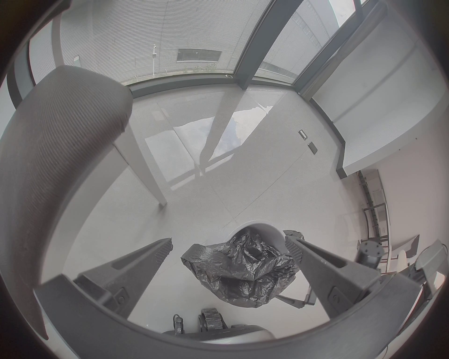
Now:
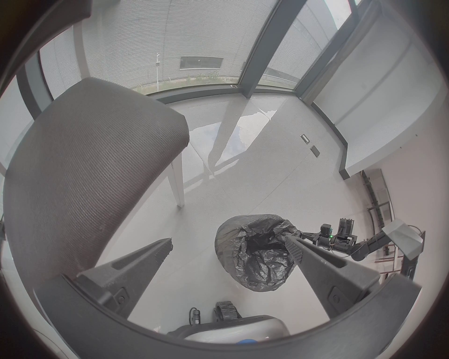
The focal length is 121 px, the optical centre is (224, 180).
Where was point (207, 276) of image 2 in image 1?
[193, 281]
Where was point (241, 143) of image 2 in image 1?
[237, 139]
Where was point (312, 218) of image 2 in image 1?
[306, 218]
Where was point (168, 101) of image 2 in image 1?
[157, 90]
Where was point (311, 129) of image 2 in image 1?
[309, 125]
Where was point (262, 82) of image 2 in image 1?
[259, 74]
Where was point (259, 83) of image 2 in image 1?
[256, 74]
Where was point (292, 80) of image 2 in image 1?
[291, 76]
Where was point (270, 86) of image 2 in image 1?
[268, 78]
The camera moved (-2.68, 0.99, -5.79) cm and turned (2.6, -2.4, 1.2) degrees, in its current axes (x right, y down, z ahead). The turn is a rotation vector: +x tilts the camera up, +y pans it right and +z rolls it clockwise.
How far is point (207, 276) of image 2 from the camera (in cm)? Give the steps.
Match in image 1: (193, 281)
Lens distortion: too large to triangulate
Estimated depth ≈ 42.6 cm
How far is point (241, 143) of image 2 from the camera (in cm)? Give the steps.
Match in image 1: (237, 139)
Lens distortion: small
Corrected for the turn = (237, 139) rotated by (-2.6, 2.4, -1.2) degrees = (241, 145)
Parallax in y = 145 − 143 = 2 px, too small to triangulate
Estimated depth ≈ 77.0 cm
